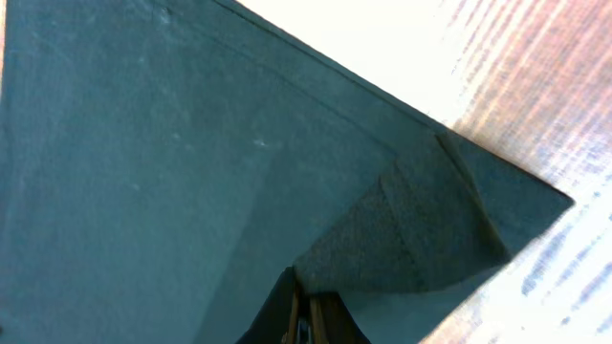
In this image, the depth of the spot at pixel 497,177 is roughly 132 millimeters.
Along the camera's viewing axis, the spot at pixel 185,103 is 192 millimeters out.
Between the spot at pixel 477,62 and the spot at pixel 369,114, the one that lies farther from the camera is the spot at pixel 369,114.
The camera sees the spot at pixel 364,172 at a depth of 156 millimeters.
